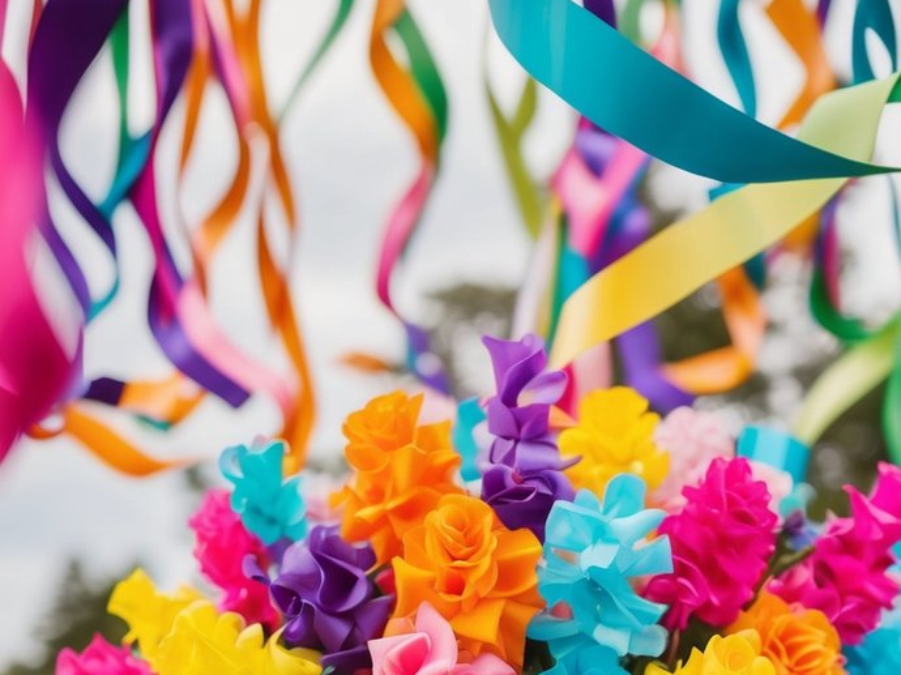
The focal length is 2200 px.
(1) i need the depth for the yellow streamer seen at column 716, row 233
Give it in centimetres. Return JSON.
Solution: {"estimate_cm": 87.7}
(2) From the camera, how far is the point at column 748, row 221 in centimetres? Return JSON.
Solution: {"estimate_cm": 87.0}
(3) Hey, which is nearer the camera, the point at column 111, row 671 or the point at column 86, row 13? Return JSON.
Solution: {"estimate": "point at column 86, row 13"}
(4) Is the point at column 413, row 520 more than 200 centimetres from where the picture was taken? Return JSON.
Solution: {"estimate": false}
(5) What's the spatial distance between the point at column 748, row 221 and the yellow streamer seen at column 716, row 233 in centimetres? Return JSON.
Solution: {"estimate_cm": 1.5}
(6) Say how far the point at column 86, row 13 is from the point at column 413, row 520. Give it in centimetres. Return JSON.
Solution: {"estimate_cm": 21.3}
